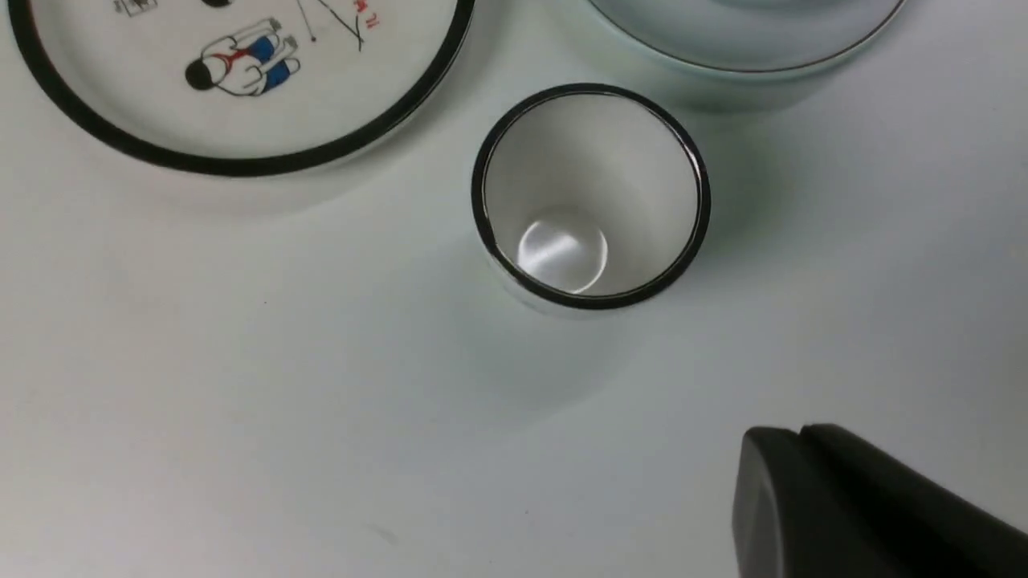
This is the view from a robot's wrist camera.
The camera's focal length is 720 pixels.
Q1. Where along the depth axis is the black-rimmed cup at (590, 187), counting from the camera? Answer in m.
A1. 0.277

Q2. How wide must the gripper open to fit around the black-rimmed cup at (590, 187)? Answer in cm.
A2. 7.7

